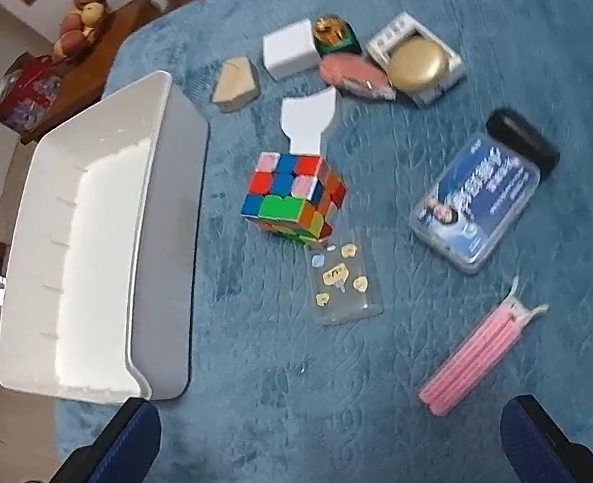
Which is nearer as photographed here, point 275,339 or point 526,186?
point 526,186

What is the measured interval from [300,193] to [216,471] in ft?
0.800

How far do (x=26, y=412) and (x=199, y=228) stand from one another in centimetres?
184.2

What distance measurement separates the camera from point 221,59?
49.1cm

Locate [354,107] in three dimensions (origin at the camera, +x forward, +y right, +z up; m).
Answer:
(0.379, 0.053, 0.126)

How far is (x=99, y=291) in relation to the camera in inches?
17.88

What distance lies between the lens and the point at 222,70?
1.580 ft

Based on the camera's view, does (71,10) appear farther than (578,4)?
Yes

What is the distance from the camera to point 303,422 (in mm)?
306

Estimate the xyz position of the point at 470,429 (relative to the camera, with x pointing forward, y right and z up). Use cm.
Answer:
(25.2, 11.9, -12.8)

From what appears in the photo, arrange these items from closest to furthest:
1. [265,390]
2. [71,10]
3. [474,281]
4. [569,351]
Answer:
[569,351] < [474,281] < [265,390] < [71,10]

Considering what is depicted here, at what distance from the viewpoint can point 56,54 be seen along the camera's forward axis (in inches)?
42.77

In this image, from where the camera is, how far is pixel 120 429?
0.087 meters

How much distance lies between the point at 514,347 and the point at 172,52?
559 millimetres

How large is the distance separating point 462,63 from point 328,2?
21.5 cm

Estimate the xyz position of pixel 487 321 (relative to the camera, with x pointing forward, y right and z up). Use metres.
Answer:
(0.254, 0.125, -0.051)

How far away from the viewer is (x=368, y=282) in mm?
297

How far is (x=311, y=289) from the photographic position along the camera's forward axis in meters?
0.339

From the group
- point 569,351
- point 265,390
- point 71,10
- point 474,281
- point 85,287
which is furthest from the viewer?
point 71,10

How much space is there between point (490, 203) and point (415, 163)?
0.088 m

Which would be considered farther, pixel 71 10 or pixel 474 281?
pixel 71 10

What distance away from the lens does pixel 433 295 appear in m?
0.295

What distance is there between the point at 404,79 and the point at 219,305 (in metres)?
0.252
